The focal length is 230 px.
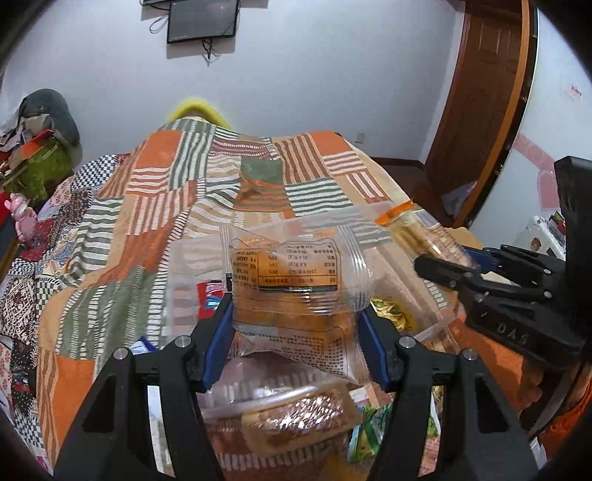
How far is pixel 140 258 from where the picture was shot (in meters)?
0.255

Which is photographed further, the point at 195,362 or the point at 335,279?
the point at 335,279

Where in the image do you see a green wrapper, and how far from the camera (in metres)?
(374, 425), 0.121 metres

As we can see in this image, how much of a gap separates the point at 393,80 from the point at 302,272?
6.504 feet

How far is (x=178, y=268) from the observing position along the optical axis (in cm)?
27.4

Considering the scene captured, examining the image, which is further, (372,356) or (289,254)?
(289,254)

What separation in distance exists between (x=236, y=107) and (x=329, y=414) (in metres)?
1.553

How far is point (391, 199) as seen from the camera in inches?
18.85

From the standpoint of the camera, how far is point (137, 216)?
414 millimetres

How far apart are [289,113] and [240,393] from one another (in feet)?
5.266

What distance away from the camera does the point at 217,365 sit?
0.074 metres

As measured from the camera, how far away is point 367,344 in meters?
0.084

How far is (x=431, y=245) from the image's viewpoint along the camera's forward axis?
15.0cm

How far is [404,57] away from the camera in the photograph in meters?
1.234

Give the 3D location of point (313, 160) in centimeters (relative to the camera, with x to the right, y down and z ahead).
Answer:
(4.4, -22.1, 60.7)

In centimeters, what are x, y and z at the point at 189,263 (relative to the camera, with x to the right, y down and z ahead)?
(-14.7, 3.3, 28.4)

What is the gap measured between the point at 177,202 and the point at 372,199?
1.385 ft

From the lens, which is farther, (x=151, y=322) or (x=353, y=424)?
(x=151, y=322)

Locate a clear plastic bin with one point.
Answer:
(192, 266)
